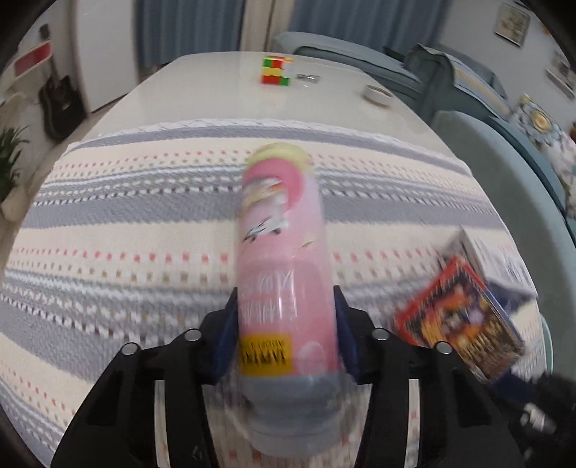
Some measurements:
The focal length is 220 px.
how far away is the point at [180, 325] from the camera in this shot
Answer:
11.3 centimeters
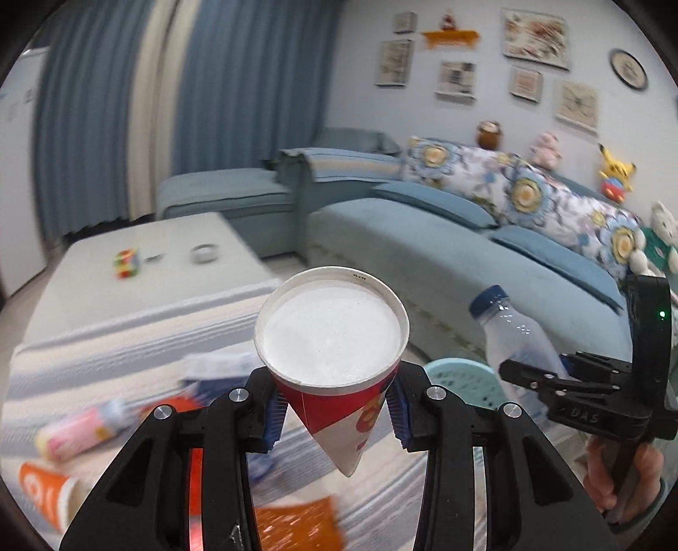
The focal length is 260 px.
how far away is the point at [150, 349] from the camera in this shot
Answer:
33.9 centimeters
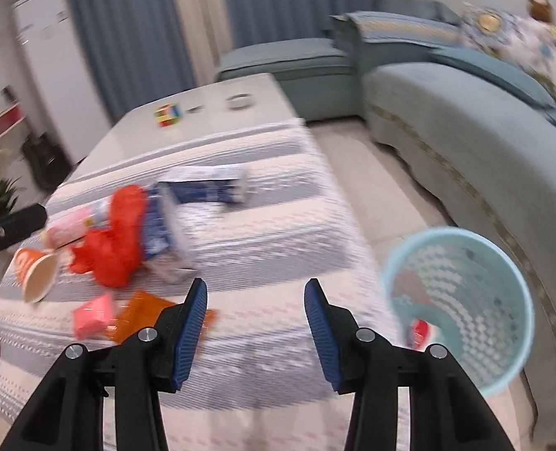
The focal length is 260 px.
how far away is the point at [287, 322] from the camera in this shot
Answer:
22.5 centimeters
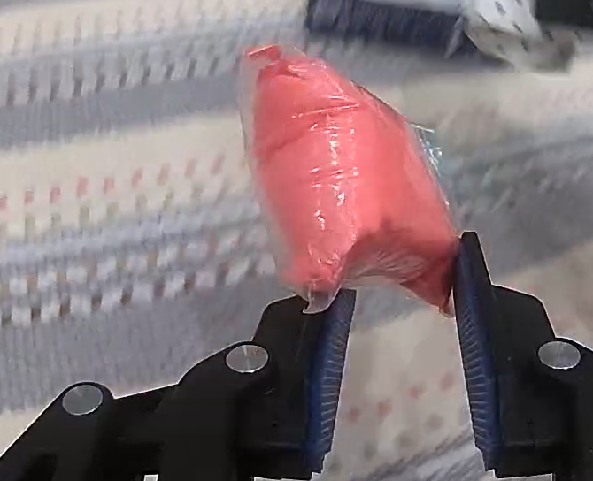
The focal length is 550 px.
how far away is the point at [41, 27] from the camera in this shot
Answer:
28.8 centimeters
